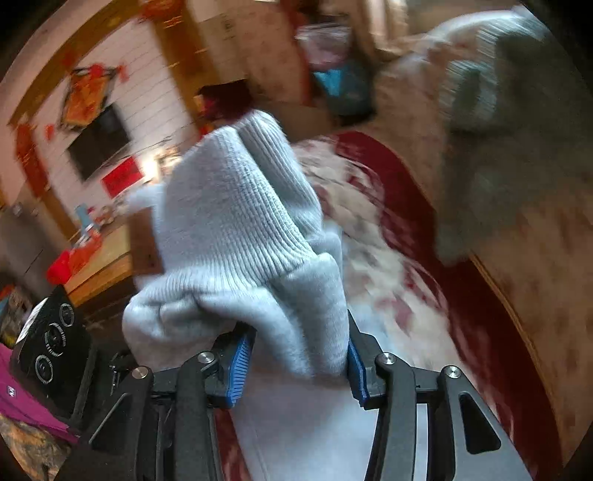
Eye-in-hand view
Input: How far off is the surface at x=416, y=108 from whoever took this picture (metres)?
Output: about 0.405 metres
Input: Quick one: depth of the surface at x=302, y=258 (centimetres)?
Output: about 9.7 centimetres
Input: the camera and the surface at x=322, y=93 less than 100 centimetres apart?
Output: yes
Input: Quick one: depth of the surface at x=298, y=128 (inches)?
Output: about 47.0 inches
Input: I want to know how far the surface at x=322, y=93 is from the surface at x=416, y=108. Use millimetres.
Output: about 454 millimetres
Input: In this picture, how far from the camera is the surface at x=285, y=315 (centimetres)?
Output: about 10.0 centimetres
